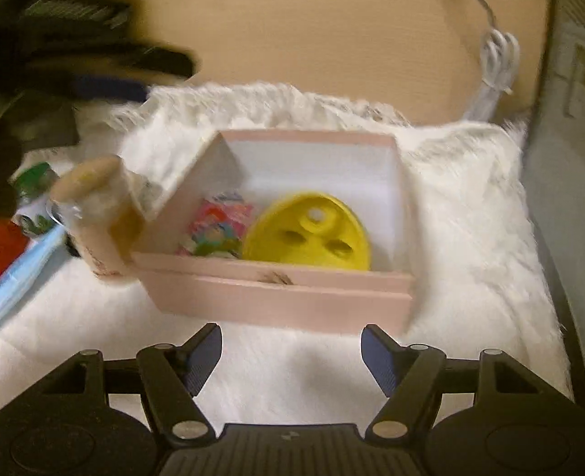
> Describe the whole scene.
A pinkish box sits on pale, wrinkled fabric, with a round yellow object and a colourful item inside it. A brown cylindrical object and some other colourful things are to its left. Black gripper fingers show along the bottom edge of the photo.
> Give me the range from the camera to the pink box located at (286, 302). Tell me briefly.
The depth of the pink box located at (286, 302) is 8.9 in.
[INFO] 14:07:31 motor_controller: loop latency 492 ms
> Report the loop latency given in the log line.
The loop latency is 492 ms.
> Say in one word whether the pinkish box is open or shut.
Open
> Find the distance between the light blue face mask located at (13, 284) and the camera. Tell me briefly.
The depth of the light blue face mask located at (13, 284) is 10.4 in.
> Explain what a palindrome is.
A palindrome is a word or phrase that reads the same forwards and backwards, such as "level".
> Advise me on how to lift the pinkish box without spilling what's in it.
Keep it level and lift slowly.
